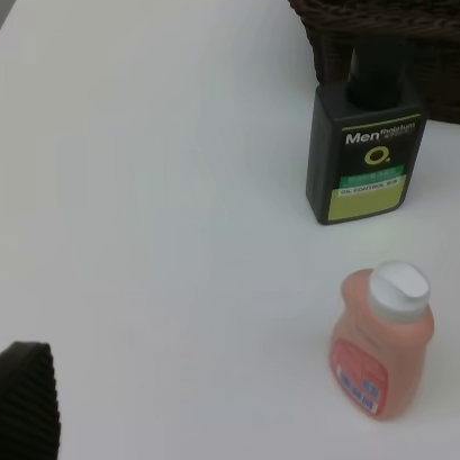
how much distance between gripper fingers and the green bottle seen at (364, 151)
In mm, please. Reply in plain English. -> Straight-line range from the fingertips to the green bottle seen at (364, 151): 361 mm.
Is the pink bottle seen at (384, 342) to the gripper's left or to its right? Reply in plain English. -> Relative to my fingers, the pink bottle seen at (384, 342) is on my right.
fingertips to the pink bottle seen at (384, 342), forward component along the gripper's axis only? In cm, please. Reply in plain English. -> The gripper's remaining advance to be level with the pink bottle seen at (384, 342) is 21.3 cm.
